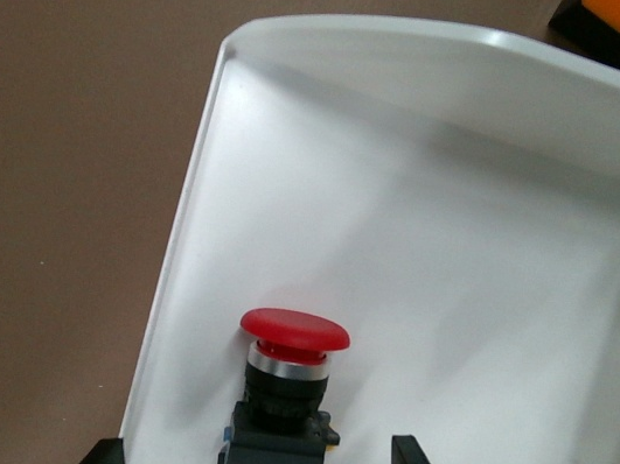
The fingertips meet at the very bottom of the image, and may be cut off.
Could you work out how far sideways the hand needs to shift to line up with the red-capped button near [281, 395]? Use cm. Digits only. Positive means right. 0.9
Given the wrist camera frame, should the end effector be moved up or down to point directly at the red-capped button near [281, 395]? up
